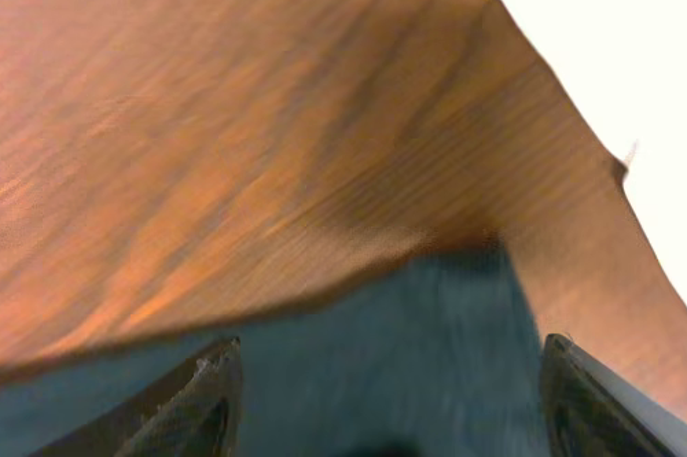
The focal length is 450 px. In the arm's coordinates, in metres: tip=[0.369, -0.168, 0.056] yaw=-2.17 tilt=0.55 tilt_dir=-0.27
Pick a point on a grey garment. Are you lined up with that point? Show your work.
Grey garment: at (399, 372)
Where the gripper would land: (427, 319)
Error right in the picture ≈ -0.011 m
Error up in the picture ≈ -0.020 m
Picture right, in the arm's axes = (cos(yaw), sin(yaw)) = (cos(-2.17), sin(-2.17)) = (-0.564, -0.826)
Picture up, in the arm's axes = (-sin(yaw), cos(yaw)) = (0.826, -0.564)
Move = error right × picture right + error up × picture up = -0.011 × (-0.564, -0.826) + (-0.020) × (0.826, -0.564) = (-0.010, 0.020) m
Goal = tip + move = (0.369, -0.168) + (-0.010, 0.020) = (0.359, -0.148) m
Distance to move = √((-0.010)² + 0.020²) = 0.022 m
Lined up (within 0.02 m)? 0.022 ≥ 0.02, so no
